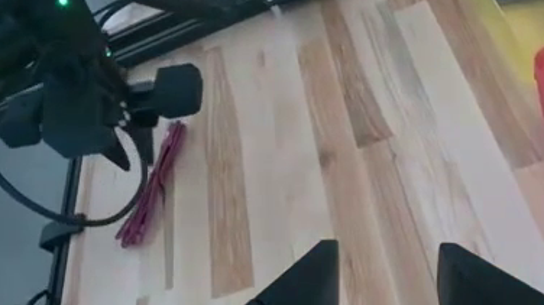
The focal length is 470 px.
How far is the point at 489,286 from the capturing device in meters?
0.074

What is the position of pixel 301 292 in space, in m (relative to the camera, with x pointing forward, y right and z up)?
(0.077, 0.005, -0.023)

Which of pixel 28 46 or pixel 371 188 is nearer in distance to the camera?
pixel 28 46

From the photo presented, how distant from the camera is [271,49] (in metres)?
0.637

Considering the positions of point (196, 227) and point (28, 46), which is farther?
point (196, 227)

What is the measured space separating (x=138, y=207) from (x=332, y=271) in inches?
19.76

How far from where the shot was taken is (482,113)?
0.452m

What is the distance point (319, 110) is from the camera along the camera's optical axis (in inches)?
21.41

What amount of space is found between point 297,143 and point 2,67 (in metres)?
0.272

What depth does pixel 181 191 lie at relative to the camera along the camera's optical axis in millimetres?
562

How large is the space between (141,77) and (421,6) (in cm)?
40.0

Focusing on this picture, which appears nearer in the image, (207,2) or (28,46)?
(28,46)

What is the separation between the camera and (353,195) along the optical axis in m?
0.463

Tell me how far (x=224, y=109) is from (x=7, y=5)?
0.875 ft

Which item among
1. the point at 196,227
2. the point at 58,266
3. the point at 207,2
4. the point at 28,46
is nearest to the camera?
the point at 28,46

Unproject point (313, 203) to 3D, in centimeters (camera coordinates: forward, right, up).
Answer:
(47.9, 4.3, -5.1)

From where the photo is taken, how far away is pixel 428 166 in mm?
445

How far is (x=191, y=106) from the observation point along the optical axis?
0.469 m

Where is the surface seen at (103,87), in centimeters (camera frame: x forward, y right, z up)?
(44.6, -14.4, 5.6)

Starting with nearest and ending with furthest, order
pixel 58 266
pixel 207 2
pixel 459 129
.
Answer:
pixel 459 129 < pixel 58 266 < pixel 207 2

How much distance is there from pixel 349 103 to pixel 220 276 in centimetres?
23.2

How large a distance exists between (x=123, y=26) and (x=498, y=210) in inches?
24.49

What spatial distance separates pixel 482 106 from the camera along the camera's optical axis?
17.97 inches
